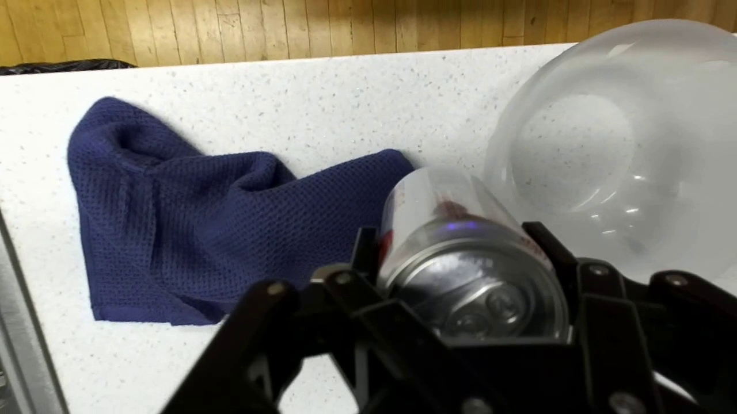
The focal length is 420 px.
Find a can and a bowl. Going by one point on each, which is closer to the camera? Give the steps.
Can: pixel (477, 275), depth ≈ 12.7 cm
Bowl: pixel (575, 156), depth ≈ 36.0 cm
Comparison: 12.7 < 36.0
Closer to the camera: can
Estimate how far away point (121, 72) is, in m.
0.32
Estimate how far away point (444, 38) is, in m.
1.15
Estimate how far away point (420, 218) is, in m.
0.15
